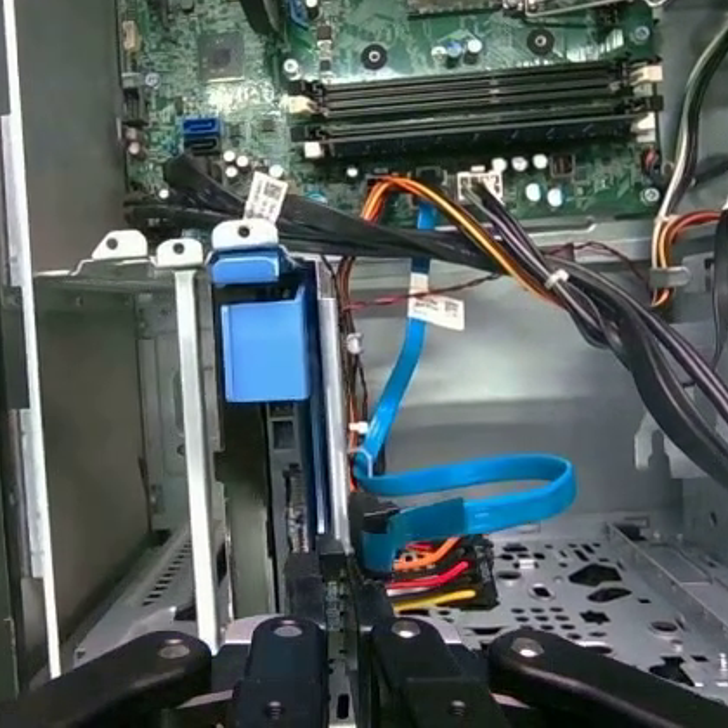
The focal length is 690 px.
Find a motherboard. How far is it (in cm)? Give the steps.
Location: (326, 44)
Endpoints: (122, 58), (654, 58)
Apparent size = 654 - 122 = 532 px
Actual size ≈ 24.4 cm
Distance from the camera = focal length · actual size / apparent size = 690 · 24.4 / 532 = 31.6 cm
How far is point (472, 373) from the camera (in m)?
0.334
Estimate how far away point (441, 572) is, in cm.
17.9
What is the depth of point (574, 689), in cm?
9.6
